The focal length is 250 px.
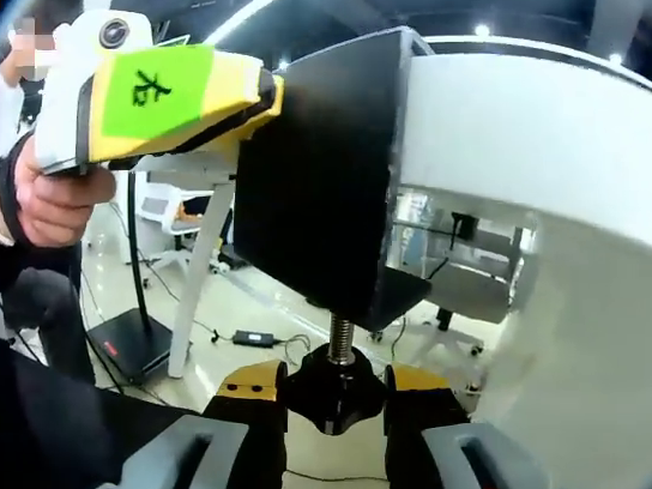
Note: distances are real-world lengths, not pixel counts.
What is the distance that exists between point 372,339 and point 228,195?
38.11 inches

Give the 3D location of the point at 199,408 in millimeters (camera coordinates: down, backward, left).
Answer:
(541, -636, 428)

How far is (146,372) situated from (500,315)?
129.4 centimetres

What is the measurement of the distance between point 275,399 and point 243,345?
1.08 meters

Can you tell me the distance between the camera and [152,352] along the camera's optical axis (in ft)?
2.37

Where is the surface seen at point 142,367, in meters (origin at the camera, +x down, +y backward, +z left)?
(0.428, -0.635, 0.650)

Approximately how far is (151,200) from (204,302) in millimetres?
694

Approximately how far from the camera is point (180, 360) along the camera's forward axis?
0.71m

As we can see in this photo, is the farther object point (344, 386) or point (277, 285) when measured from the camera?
point (277, 285)

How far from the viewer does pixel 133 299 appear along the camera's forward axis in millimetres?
1154

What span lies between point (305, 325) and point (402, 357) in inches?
20.34

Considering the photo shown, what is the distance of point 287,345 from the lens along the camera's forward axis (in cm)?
107.3

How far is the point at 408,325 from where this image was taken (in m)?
1.31

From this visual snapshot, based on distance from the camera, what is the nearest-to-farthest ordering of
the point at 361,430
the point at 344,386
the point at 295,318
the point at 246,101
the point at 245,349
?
the point at 246,101 < the point at 344,386 < the point at 361,430 < the point at 245,349 < the point at 295,318

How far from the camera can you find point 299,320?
51.56 inches

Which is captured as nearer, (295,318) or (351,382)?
(351,382)

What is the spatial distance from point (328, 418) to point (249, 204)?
7.8 centimetres

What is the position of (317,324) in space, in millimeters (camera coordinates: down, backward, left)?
(422, -1298, 50)

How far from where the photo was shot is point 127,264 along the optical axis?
5.053 feet

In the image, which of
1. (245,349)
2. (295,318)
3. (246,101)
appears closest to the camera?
(246,101)

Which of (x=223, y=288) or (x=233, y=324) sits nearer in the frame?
(x=233, y=324)

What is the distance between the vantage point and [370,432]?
2.119ft

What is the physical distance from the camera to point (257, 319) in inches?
49.47
